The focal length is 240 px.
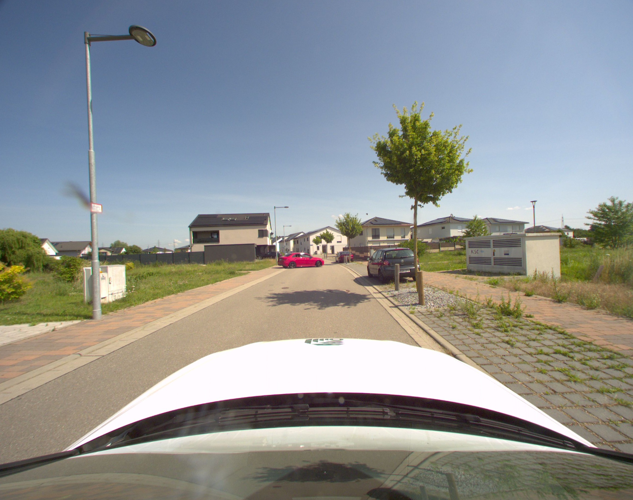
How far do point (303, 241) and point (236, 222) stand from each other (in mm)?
35737

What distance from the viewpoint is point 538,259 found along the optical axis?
386 inches

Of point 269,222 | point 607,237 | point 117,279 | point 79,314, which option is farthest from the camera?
point 269,222

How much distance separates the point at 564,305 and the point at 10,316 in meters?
12.7

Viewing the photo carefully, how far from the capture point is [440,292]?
278 inches

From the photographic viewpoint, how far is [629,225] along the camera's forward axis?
19.1 metres

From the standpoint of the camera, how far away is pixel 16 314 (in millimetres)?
5878

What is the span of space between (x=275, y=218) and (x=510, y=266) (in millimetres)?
21173

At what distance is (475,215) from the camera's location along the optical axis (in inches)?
1041

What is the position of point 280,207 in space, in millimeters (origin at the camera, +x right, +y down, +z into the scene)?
(-4491, -4517, 26251)

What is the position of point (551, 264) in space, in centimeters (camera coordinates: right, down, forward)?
(974, 68, 1000)

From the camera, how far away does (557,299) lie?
5.48 metres

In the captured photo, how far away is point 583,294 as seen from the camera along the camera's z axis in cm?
525

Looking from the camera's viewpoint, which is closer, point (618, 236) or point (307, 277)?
point (307, 277)

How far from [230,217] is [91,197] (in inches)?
1681

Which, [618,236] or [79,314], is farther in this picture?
[618,236]

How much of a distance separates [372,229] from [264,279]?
120 feet

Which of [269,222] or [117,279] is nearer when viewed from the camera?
[117,279]

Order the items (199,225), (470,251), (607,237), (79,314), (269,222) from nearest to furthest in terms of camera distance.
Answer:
(79,314) → (470,251) → (607,237) → (199,225) → (269,222)

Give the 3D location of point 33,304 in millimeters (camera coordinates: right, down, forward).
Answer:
(-8446, 1618, 6969)

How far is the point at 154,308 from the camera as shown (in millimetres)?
6352

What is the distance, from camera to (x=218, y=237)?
45.2m

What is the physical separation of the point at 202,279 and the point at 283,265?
9191 millimetres
